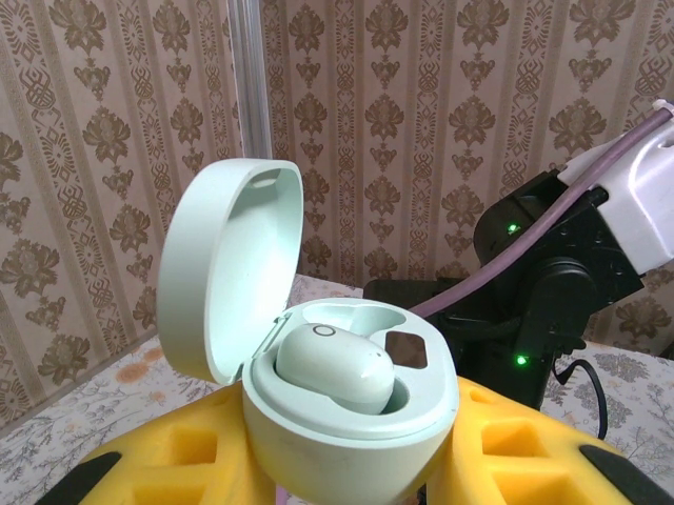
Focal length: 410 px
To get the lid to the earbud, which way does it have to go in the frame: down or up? down
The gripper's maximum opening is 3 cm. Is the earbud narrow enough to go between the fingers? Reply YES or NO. YES
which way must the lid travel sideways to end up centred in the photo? right
